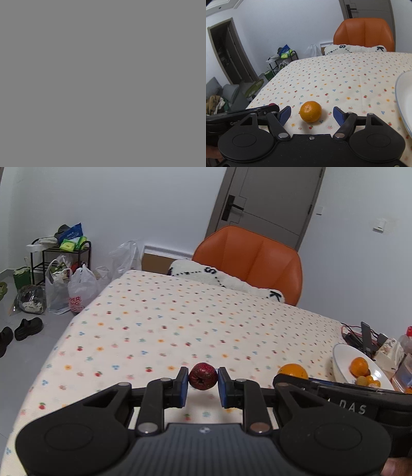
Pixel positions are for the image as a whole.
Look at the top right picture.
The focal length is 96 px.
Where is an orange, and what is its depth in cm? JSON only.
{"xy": [310, 111], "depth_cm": 15.4}
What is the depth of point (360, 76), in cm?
23.3
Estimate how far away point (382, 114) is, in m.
0.133
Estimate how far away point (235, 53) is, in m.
2.000
